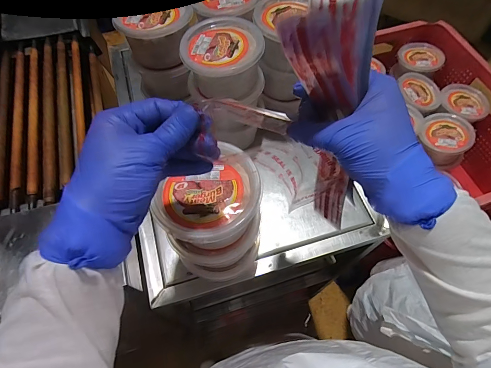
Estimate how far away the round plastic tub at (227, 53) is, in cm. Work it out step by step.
Edges: (179, 50), (264, 50)
Actual size ≈ 13.0 cm
Apparent size = 264 - 179 = 85 px
Focal length ≈ 320 px
Distance from the camera = focal length × actual size / apparent size = 320 × 13.0 / 85 = 48.9 cm
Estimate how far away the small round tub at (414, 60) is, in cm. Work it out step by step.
Edges: (396, 58), (445, 59)
Actual size ≈ 14.1 cm
Apparent size = √((445 - 396)² + (59 - 58)²) = 49 px
Distance from the camera = focal length × actual size / apparent size = 320 × 14.1 / 49 = 92.1 cm
